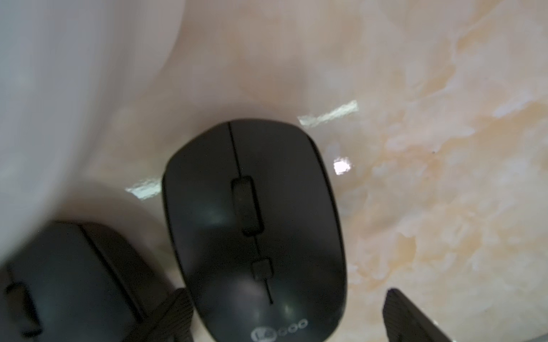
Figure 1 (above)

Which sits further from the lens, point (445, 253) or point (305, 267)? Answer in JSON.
{"answer": "point (445, 253)"}
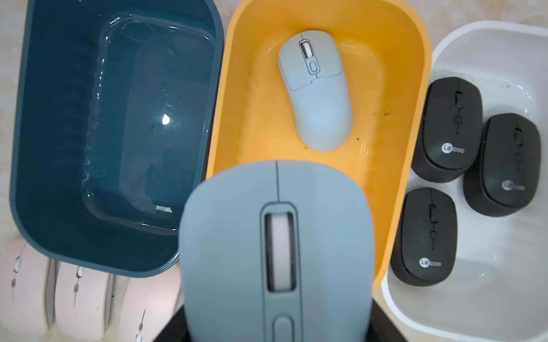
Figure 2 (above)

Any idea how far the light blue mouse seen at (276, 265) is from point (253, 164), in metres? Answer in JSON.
{"answer_m": 0.027}
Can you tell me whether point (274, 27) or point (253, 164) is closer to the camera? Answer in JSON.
{"answer": "point (253, 164)"}
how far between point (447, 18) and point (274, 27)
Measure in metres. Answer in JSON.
{"answer_m": 0.181}
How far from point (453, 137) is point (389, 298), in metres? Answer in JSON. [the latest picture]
{"answer_m": 0.150}
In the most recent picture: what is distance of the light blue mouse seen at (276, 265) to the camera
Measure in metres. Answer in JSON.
{"answer_m": 0.064}
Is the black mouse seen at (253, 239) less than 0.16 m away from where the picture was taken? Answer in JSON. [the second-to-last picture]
{"answer": true}
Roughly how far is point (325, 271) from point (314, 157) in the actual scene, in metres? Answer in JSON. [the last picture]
{"answer_m": 0.190}
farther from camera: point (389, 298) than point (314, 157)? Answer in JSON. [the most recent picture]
{"answer": false}
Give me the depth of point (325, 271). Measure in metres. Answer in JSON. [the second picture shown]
{"answer_m": 0.065}
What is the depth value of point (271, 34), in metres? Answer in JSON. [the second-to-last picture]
{"answer_m": 0.078}
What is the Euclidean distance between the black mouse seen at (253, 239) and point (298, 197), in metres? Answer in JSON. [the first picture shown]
{"answer_m": 0.019}
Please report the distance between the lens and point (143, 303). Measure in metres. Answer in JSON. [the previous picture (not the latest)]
{"answer_m": 0.094}
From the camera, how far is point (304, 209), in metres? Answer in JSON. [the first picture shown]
{"answer_m": 0.078}
